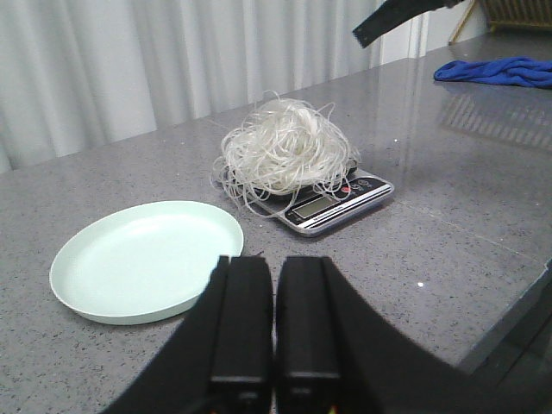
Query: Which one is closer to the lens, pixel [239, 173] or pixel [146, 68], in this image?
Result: Pixel [239, 173].
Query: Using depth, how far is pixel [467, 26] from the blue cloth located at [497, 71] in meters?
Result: Approx. 0.492 m.
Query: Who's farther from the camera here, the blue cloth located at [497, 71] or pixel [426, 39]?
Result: Pixel [426, 39].
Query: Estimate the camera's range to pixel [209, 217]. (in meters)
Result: Approx. 0.484 m.
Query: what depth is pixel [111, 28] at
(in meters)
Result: Approx. 0.703 m.
